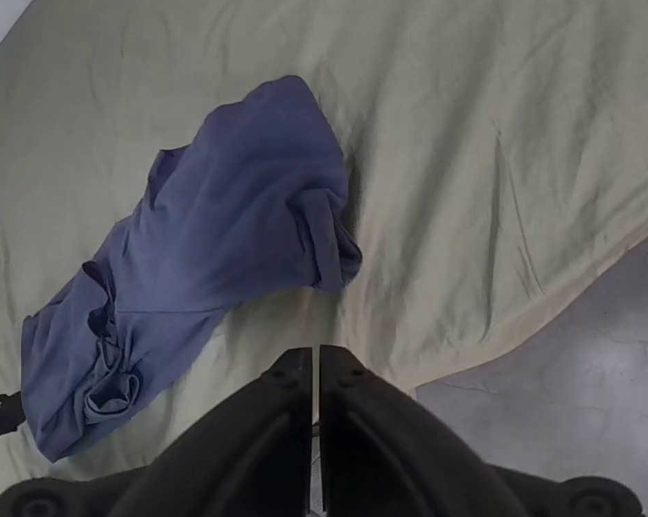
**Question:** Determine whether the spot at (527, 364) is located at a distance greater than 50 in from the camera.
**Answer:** Nope

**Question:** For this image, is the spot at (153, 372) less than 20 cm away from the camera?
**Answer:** Nope

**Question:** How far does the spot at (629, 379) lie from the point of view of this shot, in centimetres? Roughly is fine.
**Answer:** Approximately 52 cm

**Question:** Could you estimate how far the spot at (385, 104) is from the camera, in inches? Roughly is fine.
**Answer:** Approximately 10 in

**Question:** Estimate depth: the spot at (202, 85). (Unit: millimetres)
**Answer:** Approximately 343 mm

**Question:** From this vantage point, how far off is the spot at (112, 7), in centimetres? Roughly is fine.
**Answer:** Approximately 46 cm

